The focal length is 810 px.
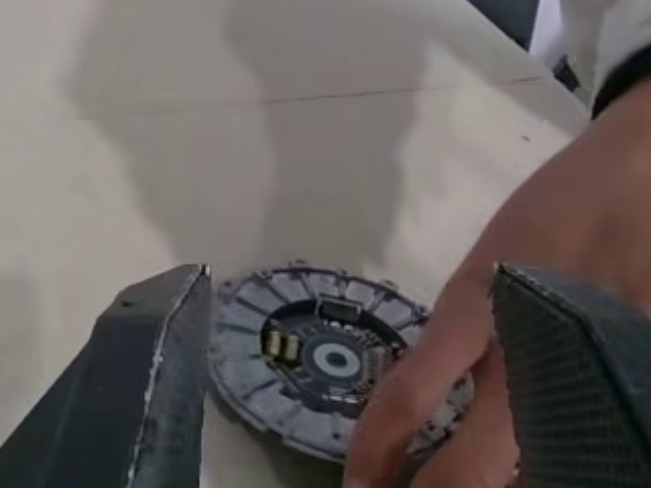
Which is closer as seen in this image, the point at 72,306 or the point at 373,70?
the point at 72,306

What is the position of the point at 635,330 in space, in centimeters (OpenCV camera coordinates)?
(3.0, 0.8, 8.0)

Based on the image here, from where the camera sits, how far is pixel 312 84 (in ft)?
1.310

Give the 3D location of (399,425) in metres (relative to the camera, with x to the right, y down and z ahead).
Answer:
(0.017, 0.042, 0.191)

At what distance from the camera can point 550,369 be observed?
89mm

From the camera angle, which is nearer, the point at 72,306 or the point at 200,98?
the point at 72,306

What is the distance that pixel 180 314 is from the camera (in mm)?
86

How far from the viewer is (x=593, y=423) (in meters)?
0.077

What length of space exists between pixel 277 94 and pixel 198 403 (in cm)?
29.5

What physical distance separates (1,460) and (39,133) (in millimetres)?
215

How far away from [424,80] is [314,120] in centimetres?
13.6

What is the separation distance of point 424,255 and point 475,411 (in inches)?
6.01

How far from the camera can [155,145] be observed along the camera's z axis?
29.3 centimetres

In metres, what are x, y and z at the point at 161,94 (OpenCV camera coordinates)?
(-0.066, -0.060, 0.320)

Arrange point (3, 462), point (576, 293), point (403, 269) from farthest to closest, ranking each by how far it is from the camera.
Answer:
1. point (403, 269)
2. point (576, 293)
3. point (3, 462)

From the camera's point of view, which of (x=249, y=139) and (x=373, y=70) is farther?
(x=373, y=70)

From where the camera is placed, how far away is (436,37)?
21.99 inches

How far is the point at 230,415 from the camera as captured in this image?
0.718 ft

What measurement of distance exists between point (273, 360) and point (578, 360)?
0.160 m

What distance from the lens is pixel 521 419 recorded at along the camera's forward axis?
0.101 meters

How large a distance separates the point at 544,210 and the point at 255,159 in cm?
14.0

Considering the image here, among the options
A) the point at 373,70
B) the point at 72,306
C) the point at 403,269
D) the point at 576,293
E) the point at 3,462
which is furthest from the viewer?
the point at 373,70

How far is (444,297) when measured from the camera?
8.41 inches
